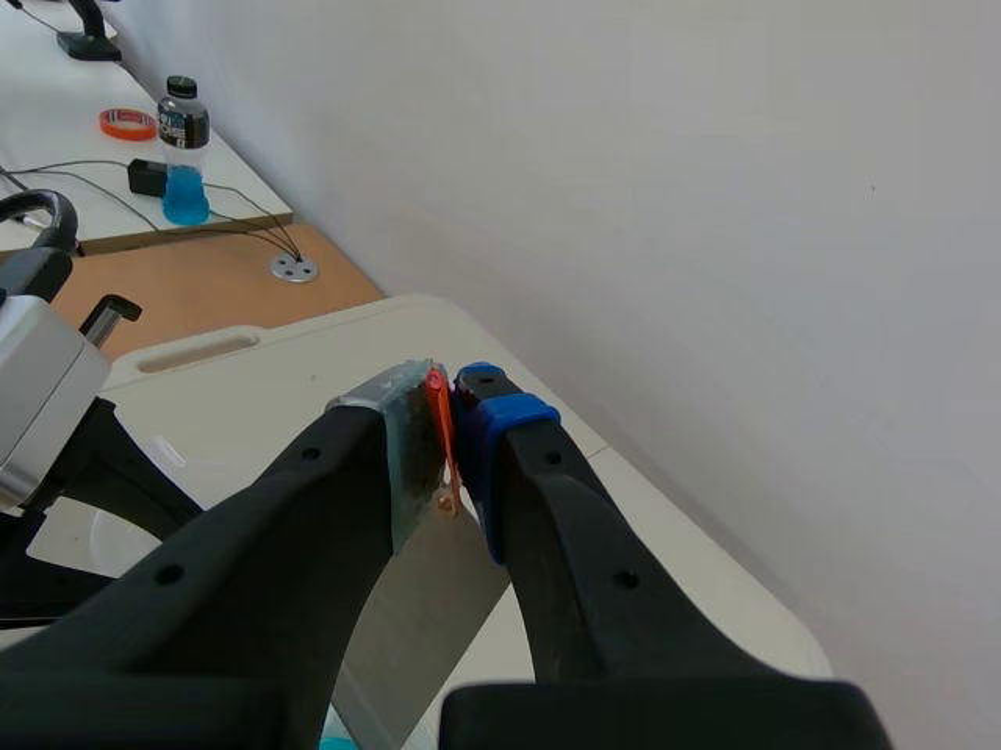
Width across the blue liquid @ (185, 203), please.
0.06 metres
Straight-line distance, the bottle @ (182, 116) to the metal plate @ (290, 269)?
0.26 metres
Length of the blue liquid @ (185, 203) (longest side)?
0.09 metres
